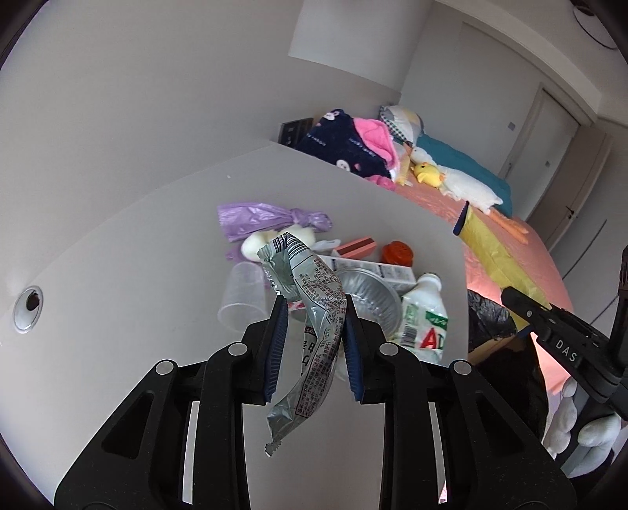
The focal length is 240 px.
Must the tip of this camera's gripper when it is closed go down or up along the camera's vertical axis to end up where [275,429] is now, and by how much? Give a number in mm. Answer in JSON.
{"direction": "down", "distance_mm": 50}

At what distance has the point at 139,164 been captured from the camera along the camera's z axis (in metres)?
0.258

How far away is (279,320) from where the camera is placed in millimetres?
98

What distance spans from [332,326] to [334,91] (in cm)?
85.5

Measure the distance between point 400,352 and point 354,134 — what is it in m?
0.641

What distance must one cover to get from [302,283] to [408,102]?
118.48 inches

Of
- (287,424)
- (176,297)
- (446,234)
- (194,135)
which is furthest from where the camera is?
(446,234)

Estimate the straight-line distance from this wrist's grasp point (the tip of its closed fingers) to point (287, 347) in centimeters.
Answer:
9.3

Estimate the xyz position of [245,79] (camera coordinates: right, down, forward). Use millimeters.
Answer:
(-127, -311, 347)

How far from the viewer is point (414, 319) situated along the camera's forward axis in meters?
0.220

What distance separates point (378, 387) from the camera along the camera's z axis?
0.065 m

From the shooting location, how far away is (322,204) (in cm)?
38.4

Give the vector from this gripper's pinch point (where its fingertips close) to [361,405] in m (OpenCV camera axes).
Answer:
(0.041, 0.102, 0.047)

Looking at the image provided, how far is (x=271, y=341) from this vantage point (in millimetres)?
85

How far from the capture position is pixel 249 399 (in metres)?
0.064

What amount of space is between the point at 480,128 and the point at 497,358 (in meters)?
2.795

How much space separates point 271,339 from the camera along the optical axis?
85mm

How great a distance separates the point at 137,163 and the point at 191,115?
4.43 inches

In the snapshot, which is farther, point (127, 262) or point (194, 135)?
point (194, 135)

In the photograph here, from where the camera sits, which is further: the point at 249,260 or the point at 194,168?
the point at 194,168

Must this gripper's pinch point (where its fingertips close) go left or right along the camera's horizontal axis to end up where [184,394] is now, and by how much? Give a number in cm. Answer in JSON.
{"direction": "left", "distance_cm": 4.3}

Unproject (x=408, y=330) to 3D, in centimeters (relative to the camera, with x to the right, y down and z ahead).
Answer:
(8.7, 7.5, 20.7)

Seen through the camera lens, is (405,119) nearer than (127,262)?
No

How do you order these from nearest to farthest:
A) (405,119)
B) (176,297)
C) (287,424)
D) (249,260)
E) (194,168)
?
(287,424) < (176,297) < (249,260) < (194,168) < (405,119)

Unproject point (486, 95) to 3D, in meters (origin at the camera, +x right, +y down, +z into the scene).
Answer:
(1.972, -1.783, 1.830)

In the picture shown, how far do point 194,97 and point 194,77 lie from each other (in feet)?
0.112

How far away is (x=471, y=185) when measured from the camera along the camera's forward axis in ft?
4.516
